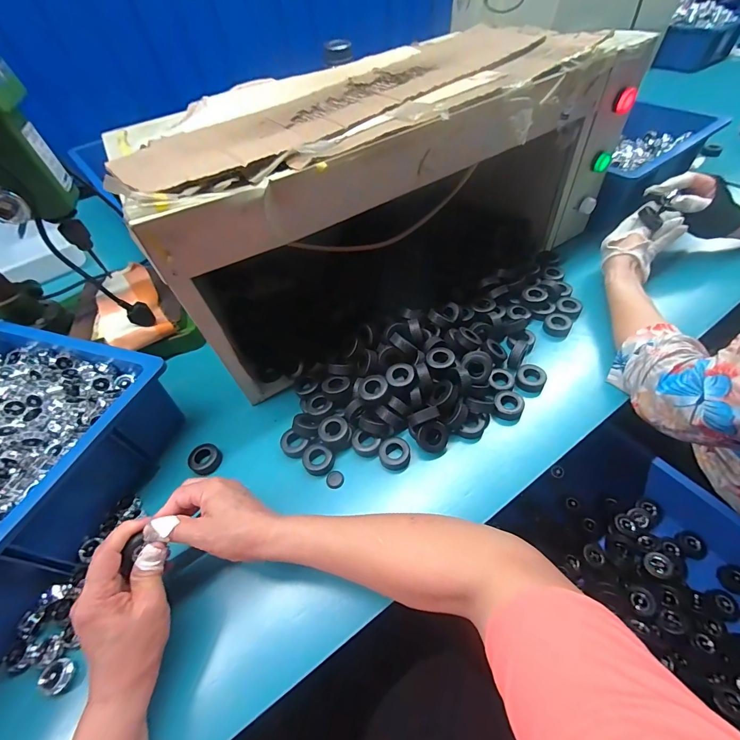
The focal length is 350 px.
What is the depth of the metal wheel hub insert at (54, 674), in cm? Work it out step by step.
Endpoints: (72, 660), (42, 693)
Real size ≈ 4.1 cm
Size in the image = √((72 - 42)² + (693 - 660)²) = 45 px
Depth = focal length · real size / size in the image = 350 · 4.1 / 45 = 31.9 cm
